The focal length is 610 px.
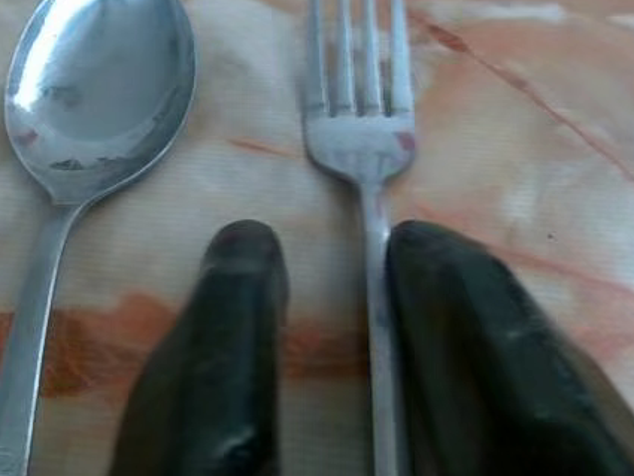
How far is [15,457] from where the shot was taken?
82 mm

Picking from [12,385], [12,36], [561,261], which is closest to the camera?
[12,385]

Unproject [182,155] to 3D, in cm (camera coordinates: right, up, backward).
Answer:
(-2.7, 1.6, -11.7)

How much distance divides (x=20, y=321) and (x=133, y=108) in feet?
0.14

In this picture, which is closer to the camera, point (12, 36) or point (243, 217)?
point (243, 217)

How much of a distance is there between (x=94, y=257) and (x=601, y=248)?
89 millimetres

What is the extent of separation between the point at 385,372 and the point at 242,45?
0.275ft

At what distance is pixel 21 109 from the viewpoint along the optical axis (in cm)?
10.8

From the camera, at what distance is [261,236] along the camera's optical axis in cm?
10.5

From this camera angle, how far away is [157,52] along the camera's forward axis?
0.384ft

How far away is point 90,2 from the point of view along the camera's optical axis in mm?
114

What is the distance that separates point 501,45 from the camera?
0.460 ft

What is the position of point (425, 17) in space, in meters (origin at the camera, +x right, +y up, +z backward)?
(0.027, 0.054, -0.145)

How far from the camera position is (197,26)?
141mm

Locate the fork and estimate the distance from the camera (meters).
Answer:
(360, 105), 0.126 meters

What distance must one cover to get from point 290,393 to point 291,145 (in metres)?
0.05

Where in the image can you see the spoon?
(91,90)

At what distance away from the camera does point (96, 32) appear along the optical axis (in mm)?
113

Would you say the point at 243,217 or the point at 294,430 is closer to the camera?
the point at 294,430
